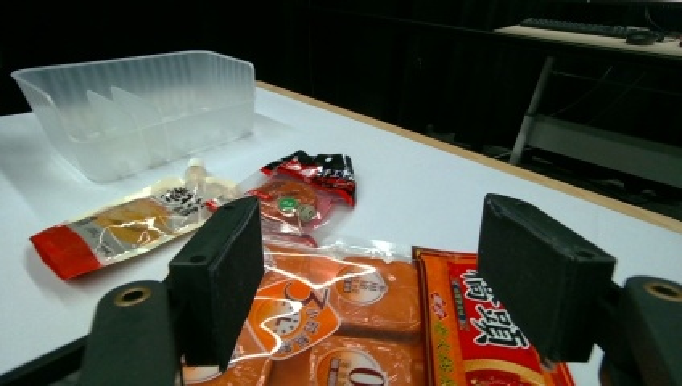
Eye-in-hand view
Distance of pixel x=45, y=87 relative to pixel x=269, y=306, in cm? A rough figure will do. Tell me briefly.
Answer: Pixel x=269, y=306 and pixel x=45, y=87 are 39cm apart.
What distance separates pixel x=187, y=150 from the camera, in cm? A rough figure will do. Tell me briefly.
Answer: Pixel x=187, y=150 has a depth from the camera of 42cm.
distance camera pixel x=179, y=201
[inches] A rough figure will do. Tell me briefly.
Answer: Seen from the camera, pixel x=179, y=201 lies at a depth of 13in.
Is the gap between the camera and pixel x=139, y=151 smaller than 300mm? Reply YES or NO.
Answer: NO
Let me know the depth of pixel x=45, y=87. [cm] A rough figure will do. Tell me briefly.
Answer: The camera is separated from pixel x=45, y=87 by 40cm.
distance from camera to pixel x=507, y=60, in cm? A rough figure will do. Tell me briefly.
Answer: From the viewpoint of this photo, pixel x=507, y=60 is 192cm away.
